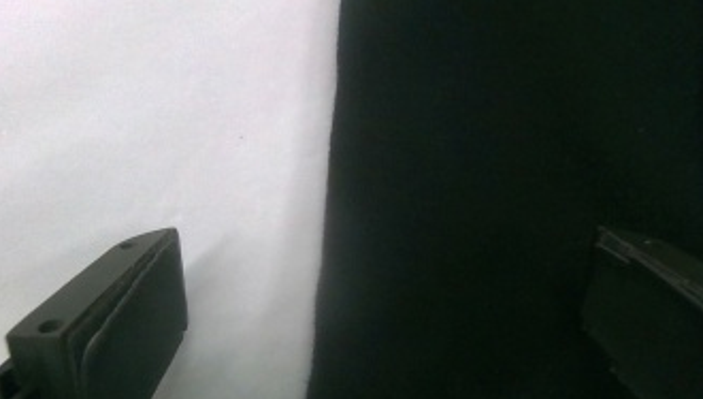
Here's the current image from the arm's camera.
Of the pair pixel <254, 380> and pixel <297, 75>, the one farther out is pixel <297, 75>.
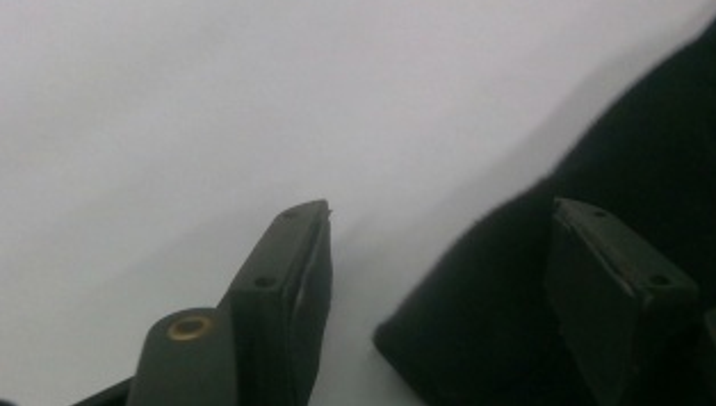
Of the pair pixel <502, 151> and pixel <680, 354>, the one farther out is pixel <502, 151>.
